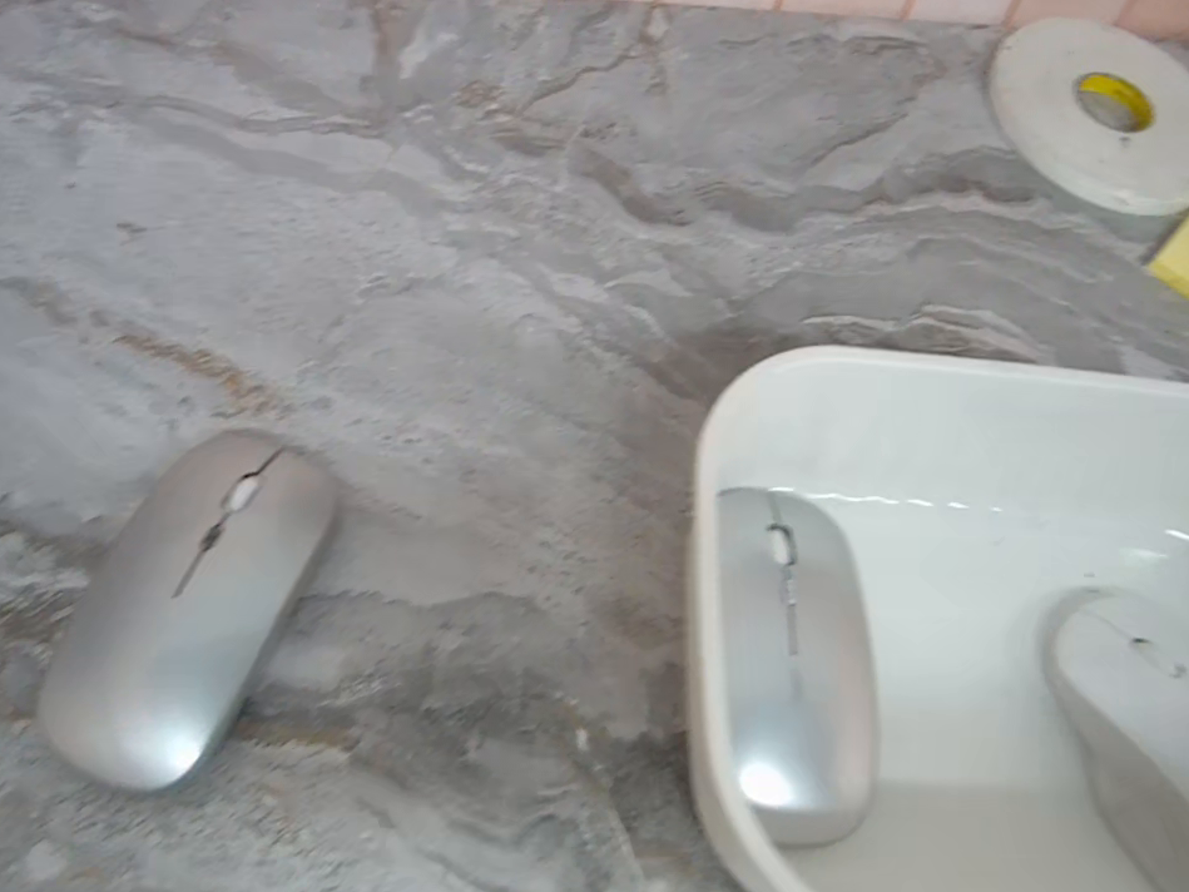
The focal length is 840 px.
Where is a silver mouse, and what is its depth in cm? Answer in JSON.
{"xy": [184, 608], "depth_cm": 24.7}
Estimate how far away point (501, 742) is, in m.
0.265
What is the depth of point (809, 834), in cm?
25.0
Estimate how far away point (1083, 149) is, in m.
0.402
